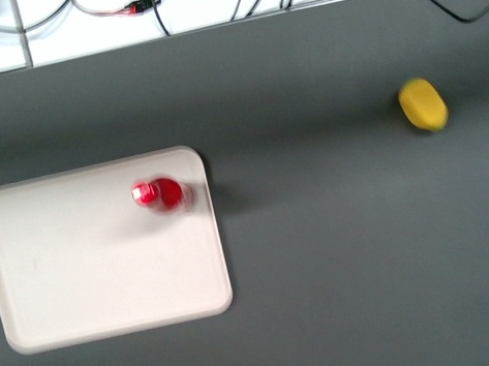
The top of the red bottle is 15.9 centimeters above the work surface.
